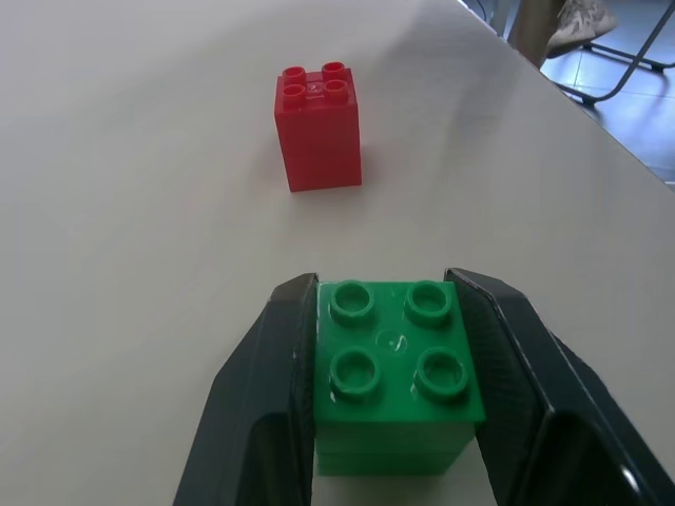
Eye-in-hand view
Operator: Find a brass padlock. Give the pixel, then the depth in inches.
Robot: I don't see the brass padlock anywhere in the frame.
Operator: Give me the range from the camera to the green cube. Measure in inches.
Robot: I'd say 3 in.
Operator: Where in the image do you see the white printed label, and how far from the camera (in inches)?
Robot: I don't see a white printed label.
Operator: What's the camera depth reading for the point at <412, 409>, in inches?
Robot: Maybe 3 in.
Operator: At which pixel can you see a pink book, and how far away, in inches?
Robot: I can't see the pink book here.
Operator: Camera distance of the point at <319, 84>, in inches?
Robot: Approximately 6 in.
